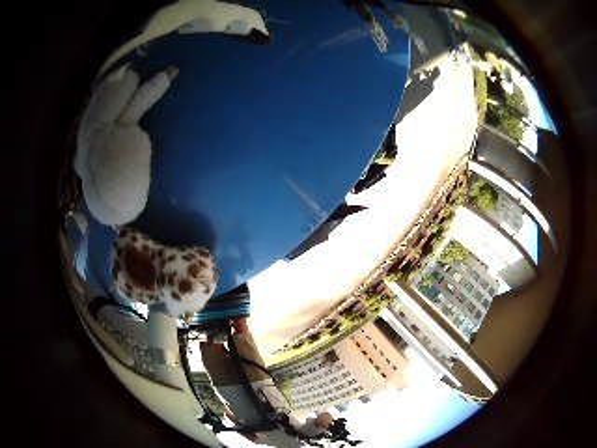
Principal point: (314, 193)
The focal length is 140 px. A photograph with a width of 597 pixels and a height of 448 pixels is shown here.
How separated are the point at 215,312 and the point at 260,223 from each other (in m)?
0.38

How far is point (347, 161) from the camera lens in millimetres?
213

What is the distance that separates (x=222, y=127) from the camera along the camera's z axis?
0.11 meters

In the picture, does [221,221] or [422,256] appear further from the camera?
[422,256]

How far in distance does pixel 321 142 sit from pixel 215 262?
9.16 inches

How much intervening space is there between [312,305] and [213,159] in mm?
3477

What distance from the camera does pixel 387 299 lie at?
15.846ft

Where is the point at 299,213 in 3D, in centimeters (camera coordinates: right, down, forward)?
(-2.0, 1.2, 21.8)

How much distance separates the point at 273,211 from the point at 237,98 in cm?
14.4

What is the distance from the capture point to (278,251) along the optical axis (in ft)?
0.78

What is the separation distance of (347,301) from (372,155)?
4676 mm

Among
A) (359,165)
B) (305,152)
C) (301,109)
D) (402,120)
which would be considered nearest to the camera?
(301,109)

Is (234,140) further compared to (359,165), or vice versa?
(359,165)

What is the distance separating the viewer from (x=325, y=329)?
3831 millimetres

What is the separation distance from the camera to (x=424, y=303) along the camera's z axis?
109.47 inches

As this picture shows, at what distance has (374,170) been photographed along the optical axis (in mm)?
1011

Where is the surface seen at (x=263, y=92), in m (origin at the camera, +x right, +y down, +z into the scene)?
(-0.049, -0.115, 0.113)

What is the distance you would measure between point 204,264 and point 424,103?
2765 millimetres

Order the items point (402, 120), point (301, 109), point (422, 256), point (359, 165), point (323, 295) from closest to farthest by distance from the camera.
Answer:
point (301, 109), point (359, 165), point (402, 120), point (323, 295), point (422, 256)

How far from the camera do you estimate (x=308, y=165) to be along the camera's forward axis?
183mm

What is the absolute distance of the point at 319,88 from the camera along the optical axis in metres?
0.14

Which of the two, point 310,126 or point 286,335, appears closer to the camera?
point 310,126

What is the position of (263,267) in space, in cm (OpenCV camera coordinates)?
(-8.8, 11.2, 23.9)
